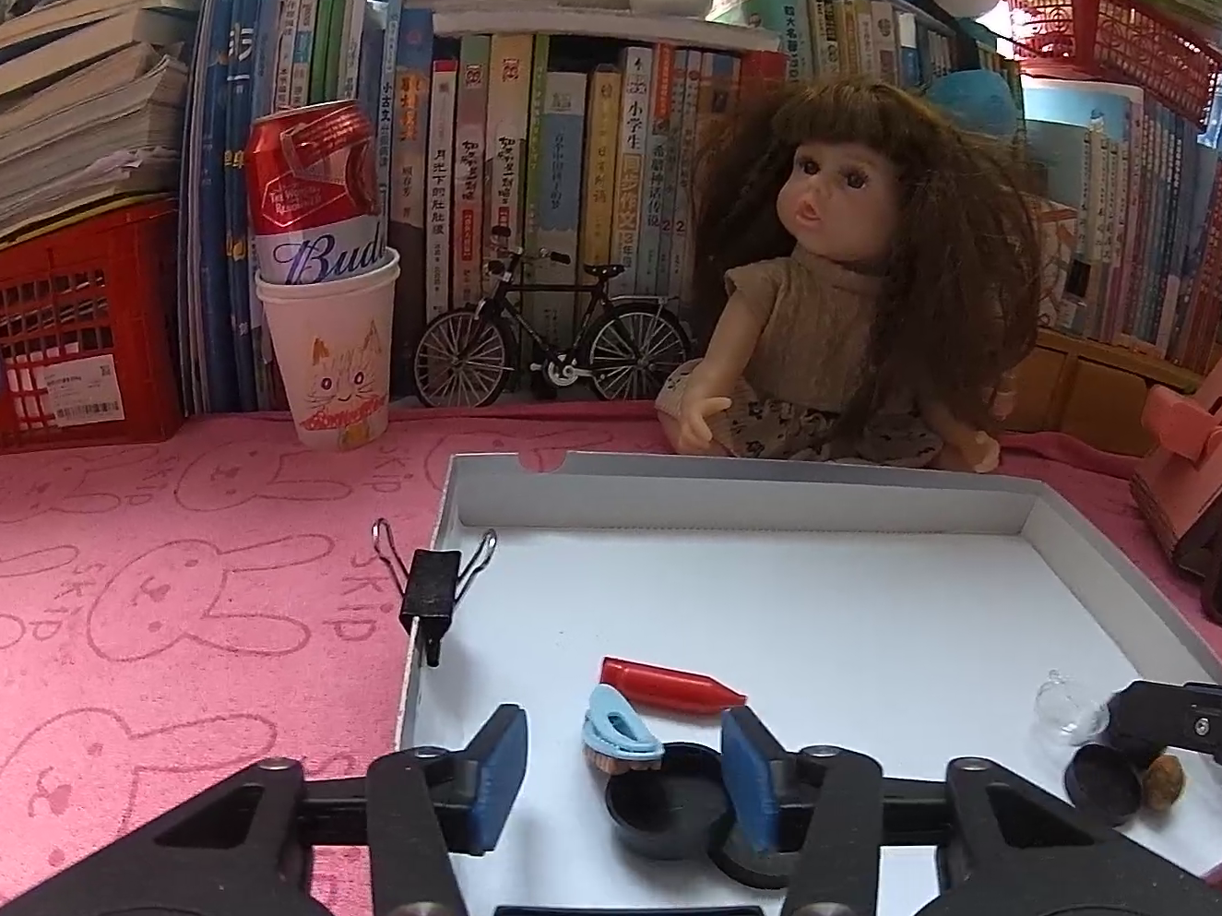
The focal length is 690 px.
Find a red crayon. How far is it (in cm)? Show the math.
Position in the image: (670, 686)
Edge pixels: (598, 676), (743, 704)
Span in the image = sqrt((743 - 598)**2 + (704 - 676)**2) = 148 px
Real span ~ 4.6 cm
Distance from the camera = focal length * real span / span in the image = 690 * 4.6 / 148 = 21.4 cm
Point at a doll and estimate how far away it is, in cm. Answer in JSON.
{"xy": [855, 306], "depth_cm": 32.8}
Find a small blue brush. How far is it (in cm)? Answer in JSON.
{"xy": [620, 732], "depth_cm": 18.2}
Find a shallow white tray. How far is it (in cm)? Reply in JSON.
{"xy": [726, 505], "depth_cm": 30.2}
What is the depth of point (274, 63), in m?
0.271
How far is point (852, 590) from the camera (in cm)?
28.0
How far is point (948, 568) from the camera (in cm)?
30.0
